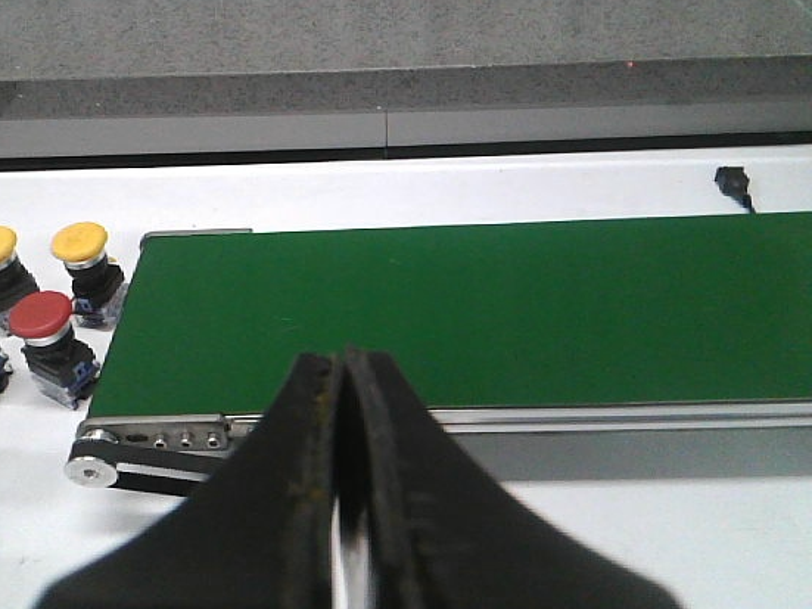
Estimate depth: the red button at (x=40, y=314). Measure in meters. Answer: 0.446 m.
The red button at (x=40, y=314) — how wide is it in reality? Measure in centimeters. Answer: 3.7 cm.
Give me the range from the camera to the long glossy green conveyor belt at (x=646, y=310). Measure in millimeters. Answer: 429 mm.
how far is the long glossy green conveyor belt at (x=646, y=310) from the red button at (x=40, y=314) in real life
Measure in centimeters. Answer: 36.5 cm.
